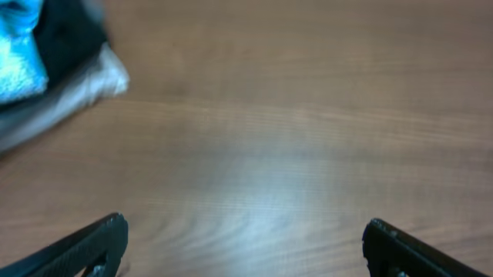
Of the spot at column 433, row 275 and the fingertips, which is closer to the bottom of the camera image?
the spot at column 433, row 275
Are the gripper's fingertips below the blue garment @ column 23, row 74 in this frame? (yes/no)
yes
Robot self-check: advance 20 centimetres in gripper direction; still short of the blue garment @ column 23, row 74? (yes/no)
no
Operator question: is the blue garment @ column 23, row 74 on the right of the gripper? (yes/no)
no
